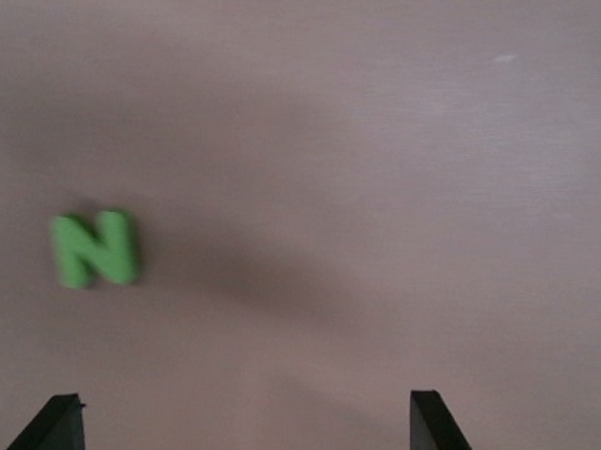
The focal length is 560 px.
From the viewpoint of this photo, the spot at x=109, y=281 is 0.242 meters away.
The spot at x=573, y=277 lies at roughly 0.240 meters from the camera.
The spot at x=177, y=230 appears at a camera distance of 0.237 meters.
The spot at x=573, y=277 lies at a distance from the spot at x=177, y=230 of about 0.170 meters.
